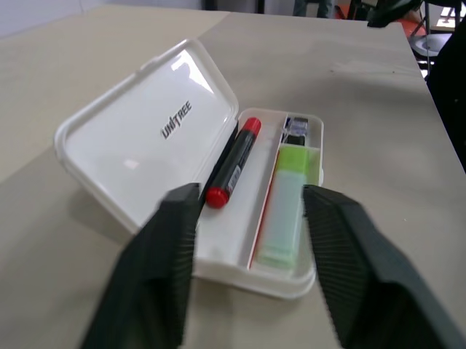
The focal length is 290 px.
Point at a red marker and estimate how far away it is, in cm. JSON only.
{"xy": [234, 162], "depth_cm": 22.9}
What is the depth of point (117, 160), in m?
0.16
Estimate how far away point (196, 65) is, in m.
0.27
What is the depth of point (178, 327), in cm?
7.2
